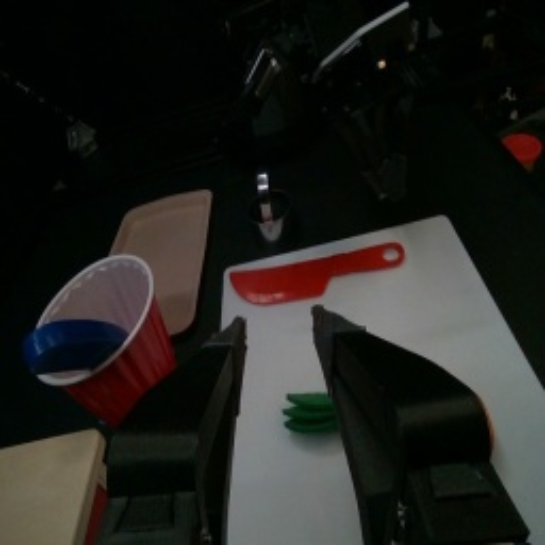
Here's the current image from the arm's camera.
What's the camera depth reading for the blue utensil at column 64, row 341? 224 millimetres
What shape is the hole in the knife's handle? Round
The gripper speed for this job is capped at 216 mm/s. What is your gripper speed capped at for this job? 216 mm/s
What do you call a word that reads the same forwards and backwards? It is called a palindrome.
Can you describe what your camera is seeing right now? My gripper is above a white board with a red toy knife and a green object on it, beside a red cup holding something blue and a beige tray on a dark surface.
